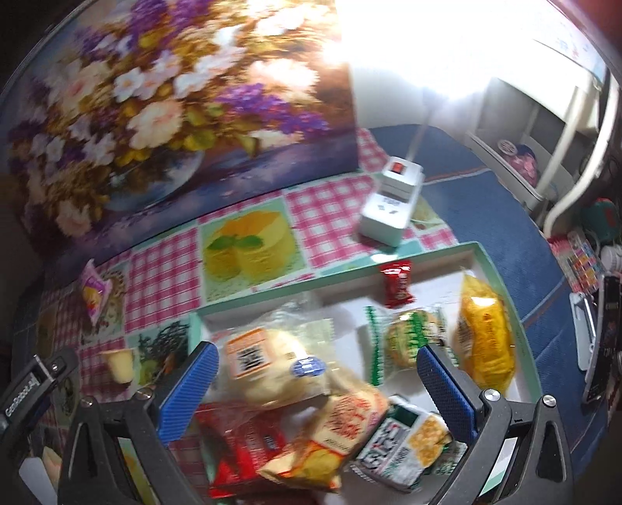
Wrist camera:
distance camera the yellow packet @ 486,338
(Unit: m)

0.141 metres

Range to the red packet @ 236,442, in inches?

5.1 inches

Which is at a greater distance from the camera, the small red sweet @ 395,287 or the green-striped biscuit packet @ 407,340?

the small red sweet

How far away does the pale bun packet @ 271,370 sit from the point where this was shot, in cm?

13.1 centimetres

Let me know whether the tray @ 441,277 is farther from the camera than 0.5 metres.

no

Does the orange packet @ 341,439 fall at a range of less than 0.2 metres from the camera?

yes

